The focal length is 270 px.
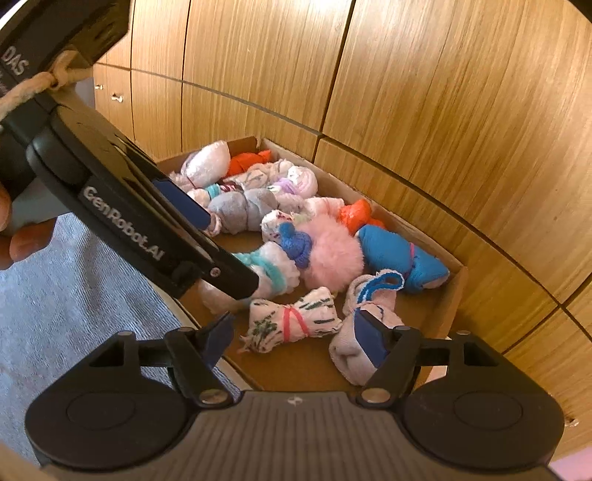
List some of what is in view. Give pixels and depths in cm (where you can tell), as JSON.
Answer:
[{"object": "grey-blue carpet", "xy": [67, 296], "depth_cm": 17.6}, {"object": "red band", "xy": [287, 324]}, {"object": "box floor", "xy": [303, 363], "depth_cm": 18.3}]

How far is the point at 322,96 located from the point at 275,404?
11.69 inches

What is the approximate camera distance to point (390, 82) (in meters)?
0.212

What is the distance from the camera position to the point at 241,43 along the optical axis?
0.972 ft

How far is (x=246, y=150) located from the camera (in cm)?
34.7

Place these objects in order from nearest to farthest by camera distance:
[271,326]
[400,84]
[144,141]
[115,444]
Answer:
1. [115,444]
2. [271,326]
3. [400,84]
4. [144,141]

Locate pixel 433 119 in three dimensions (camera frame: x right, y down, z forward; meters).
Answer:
(0.125, -0.116, 0.203)

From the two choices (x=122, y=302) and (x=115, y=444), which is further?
(x=122, y=302)

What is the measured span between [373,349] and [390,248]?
15.3 centimetres

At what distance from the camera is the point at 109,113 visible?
821mm

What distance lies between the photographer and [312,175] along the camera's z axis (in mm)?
294

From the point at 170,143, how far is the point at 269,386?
0.575m

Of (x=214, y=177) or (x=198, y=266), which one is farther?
(x=214, y=177)

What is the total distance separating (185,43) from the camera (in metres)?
0.364

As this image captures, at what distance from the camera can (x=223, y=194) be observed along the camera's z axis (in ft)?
0.823

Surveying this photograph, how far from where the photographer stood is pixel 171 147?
21.70 inches

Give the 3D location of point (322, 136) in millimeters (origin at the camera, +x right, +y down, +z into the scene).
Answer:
(33, -130, 299)

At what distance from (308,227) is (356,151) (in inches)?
4.73
